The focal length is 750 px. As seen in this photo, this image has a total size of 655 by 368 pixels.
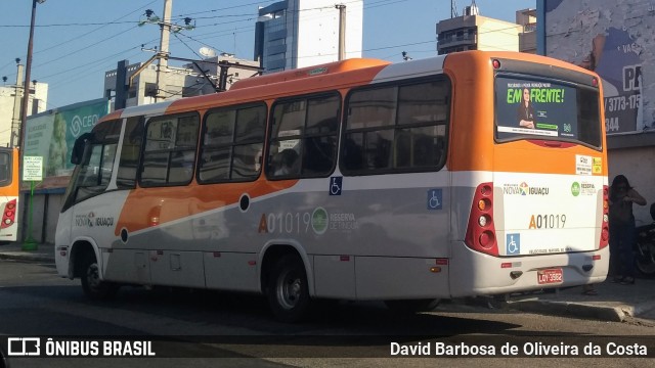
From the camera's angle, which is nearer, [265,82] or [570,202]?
[570,202]

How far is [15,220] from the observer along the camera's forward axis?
2161 cm

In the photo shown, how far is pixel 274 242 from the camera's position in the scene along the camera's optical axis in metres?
9.53

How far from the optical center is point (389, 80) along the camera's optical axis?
8.46m

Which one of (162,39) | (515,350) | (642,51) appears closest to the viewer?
(515,350)

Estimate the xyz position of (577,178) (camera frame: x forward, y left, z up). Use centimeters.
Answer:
(856, -287, 6)

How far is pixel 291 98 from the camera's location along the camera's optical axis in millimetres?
9680

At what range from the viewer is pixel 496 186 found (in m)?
7.69

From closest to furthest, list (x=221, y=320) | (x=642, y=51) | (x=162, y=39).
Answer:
(x=221, y=320) → (x=642, y=51) → (x=162, y=39)

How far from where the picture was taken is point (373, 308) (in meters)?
11.4

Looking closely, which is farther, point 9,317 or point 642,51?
point 642,51

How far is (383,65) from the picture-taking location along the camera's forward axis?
873 cm

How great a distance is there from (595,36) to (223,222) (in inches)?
348

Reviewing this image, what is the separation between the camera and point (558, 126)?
845 centimetres

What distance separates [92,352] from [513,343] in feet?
15.0

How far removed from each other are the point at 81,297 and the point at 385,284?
22.5ft

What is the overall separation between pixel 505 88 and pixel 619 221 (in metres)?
5.28

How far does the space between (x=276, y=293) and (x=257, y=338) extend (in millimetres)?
1035

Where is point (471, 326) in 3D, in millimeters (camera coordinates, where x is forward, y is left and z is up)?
(9375, -1806, -1793)

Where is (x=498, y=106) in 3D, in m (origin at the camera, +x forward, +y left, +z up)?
(7.86, -1.80, 0.81)

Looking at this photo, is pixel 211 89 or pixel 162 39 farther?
pixel 211 89

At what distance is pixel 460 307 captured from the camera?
36.7ft

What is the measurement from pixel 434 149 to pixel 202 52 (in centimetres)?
2845
